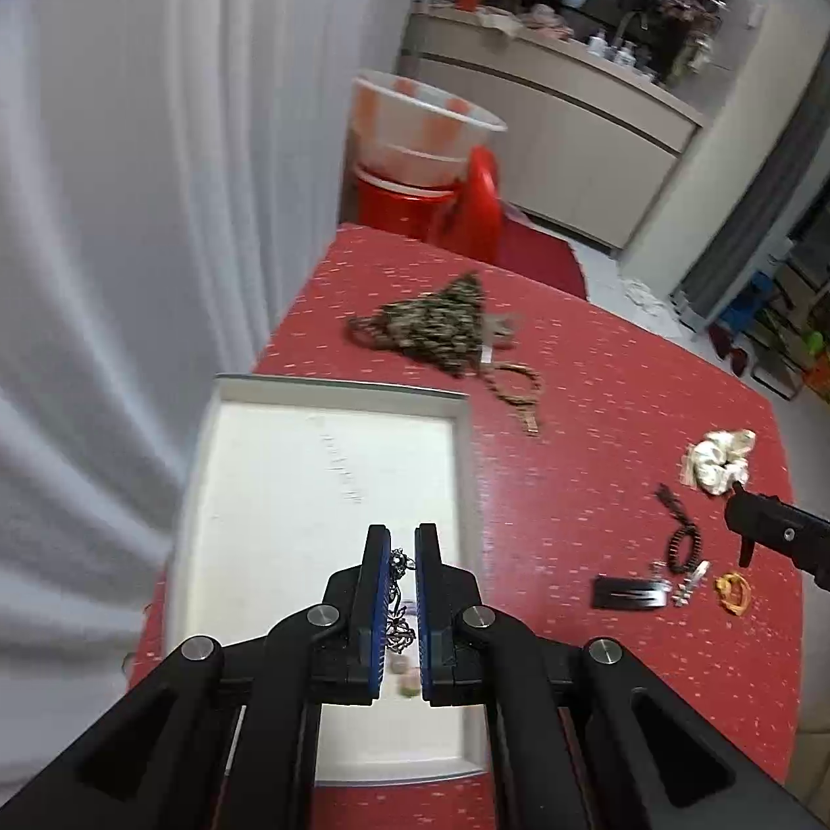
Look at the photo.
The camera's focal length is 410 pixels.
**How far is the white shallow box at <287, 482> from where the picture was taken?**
approx. 30.2 centimeters

